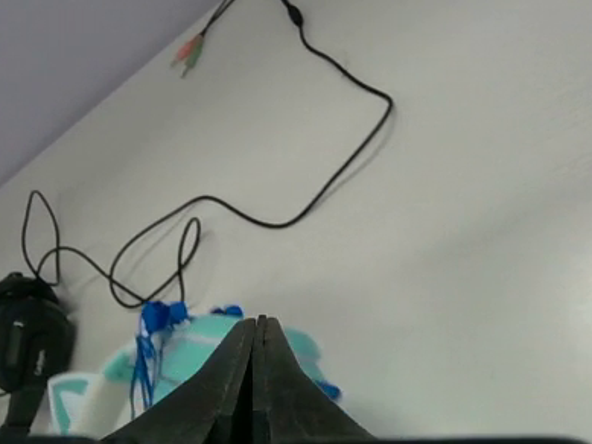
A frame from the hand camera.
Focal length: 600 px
| Euclidean distance the headphones at (28, 342) to the surface at (85, 38) (cm) | 32 |
| the surface at (37, 123) distance to camera (cm) | 72 |
| spatial distance the surface at (177, 199) to the surface at (37, 123) (cm) | 28 |
| est. distance the surface at (117, 136) to the surface at (572, 386) (cm) | 52 |
| depth of the surface at (545, 111) (cm) | 37 |
| the surface at (545, 111) to the surface at (408, 431) straight line (cm) | 21 |
